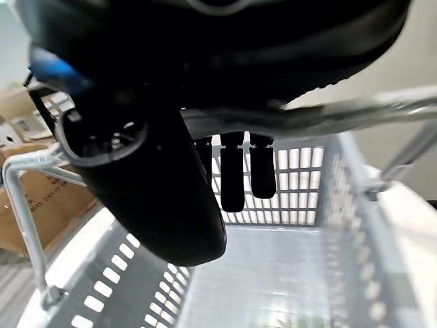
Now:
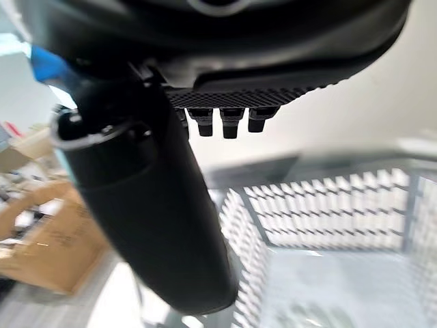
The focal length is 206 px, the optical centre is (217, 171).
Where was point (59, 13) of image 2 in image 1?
on the gripper
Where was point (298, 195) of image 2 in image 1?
hidden
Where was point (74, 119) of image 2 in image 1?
on the gripper
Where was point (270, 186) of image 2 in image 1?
hidden
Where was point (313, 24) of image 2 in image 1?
on the gripper
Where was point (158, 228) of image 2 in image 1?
on the gripper
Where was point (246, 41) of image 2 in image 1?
on the gripper
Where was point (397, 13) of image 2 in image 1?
on the gripper
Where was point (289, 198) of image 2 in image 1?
hidden
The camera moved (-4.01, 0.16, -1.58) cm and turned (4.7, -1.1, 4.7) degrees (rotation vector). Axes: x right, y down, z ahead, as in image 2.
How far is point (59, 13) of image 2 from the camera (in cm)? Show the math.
In image 1: it moves with the camera, so can't triangulate
Estimated depth ≈ 4.2 cm
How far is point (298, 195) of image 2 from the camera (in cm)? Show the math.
In image 1: hidden, so can't triangulate
Estimated depth ≈ 31.5 cm
